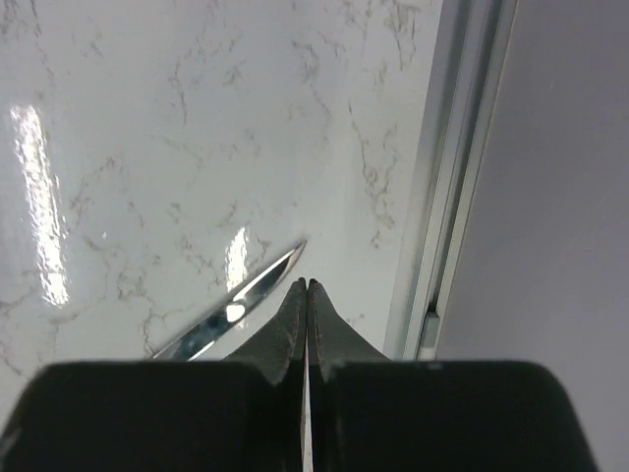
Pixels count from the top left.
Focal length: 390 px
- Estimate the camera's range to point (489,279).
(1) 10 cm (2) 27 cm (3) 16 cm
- (2)
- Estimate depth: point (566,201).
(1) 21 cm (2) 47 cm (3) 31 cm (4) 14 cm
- (1)
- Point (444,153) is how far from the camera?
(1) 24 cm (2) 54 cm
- (1)
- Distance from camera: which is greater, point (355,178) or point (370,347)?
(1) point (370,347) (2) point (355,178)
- (2)
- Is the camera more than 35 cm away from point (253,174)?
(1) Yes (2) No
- (2)
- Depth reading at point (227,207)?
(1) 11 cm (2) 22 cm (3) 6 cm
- (2)
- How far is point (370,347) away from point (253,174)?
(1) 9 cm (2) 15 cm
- (2)
